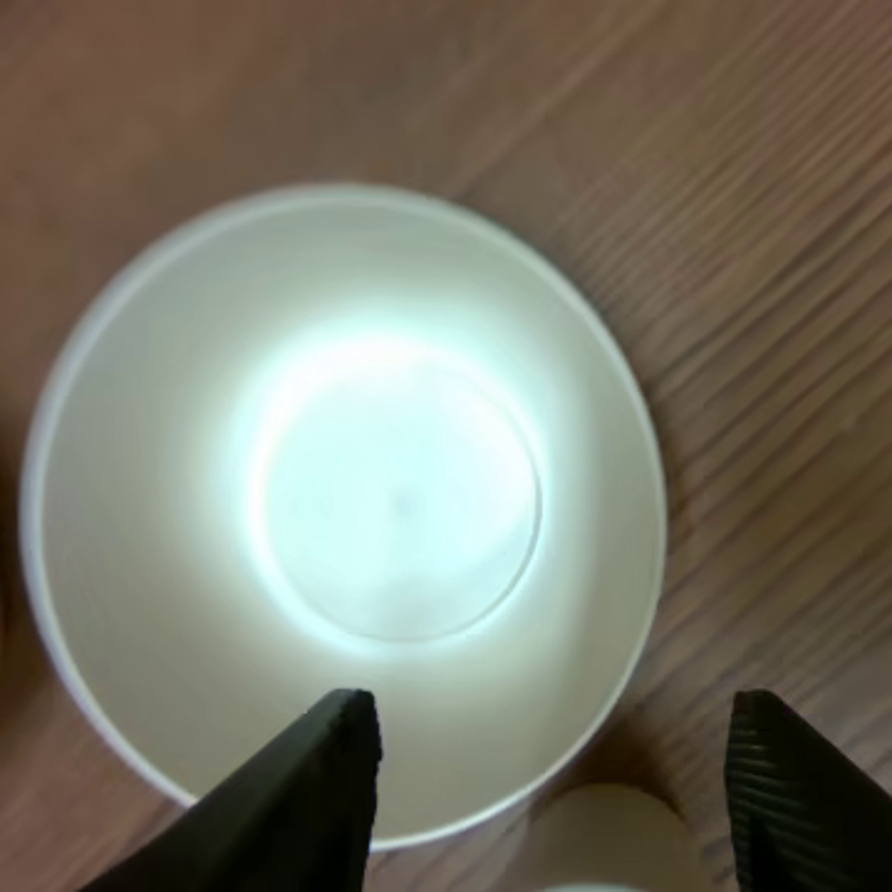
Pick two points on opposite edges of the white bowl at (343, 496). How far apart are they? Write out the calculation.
Real size ≈ 17.3 cm
Edge pixels: (34, 435), (661, 584)
Size in pixels = √((661 - 34)² + (584 - 435)²) = 644 px
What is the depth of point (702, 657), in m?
0.253
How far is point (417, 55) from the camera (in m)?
0.262
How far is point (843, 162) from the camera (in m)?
0.248
